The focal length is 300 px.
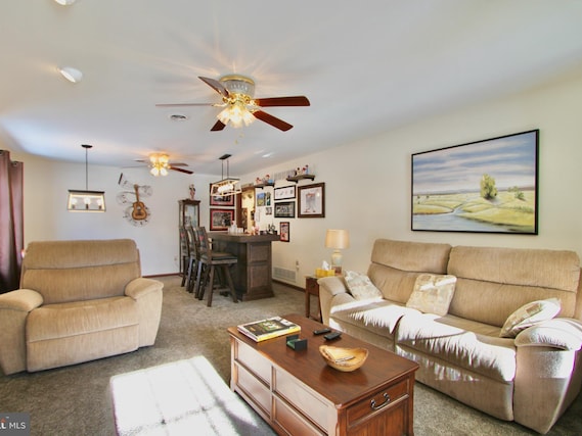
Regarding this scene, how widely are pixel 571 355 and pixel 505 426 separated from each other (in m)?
0.59

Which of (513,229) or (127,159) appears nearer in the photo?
(513,229)

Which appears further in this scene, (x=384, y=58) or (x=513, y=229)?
(x=513, y=229)

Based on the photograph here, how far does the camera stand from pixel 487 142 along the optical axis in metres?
2.93

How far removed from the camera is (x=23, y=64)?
2.12 meters

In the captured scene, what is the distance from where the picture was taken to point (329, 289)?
317cm

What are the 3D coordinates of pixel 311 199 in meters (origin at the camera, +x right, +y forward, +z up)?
(0.35, 5.12, 0.31)

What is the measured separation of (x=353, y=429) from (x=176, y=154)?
4.75 m

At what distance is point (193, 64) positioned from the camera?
83.5 inches

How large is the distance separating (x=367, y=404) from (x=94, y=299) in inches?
111

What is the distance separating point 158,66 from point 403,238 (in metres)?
3.11

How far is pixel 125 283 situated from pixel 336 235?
2.47 meters

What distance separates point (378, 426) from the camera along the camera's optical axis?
60.9 inches

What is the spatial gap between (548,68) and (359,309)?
242 cm

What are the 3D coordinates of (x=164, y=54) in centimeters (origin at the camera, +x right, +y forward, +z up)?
(-85, 199, 110)

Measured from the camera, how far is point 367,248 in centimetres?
414

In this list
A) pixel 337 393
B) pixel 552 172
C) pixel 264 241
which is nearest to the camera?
pixel 337 393

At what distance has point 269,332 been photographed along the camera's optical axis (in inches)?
82.9

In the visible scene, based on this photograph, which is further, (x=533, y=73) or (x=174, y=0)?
(x=533, y=73)

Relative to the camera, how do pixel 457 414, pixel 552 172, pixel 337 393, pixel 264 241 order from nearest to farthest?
pixel 337 393
pixel 457 414
pixel 552 172
pixel 264 241

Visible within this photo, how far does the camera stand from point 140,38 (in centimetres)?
181

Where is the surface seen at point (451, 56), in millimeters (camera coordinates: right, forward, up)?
(1103, 2079, 1111)

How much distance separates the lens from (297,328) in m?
2.23
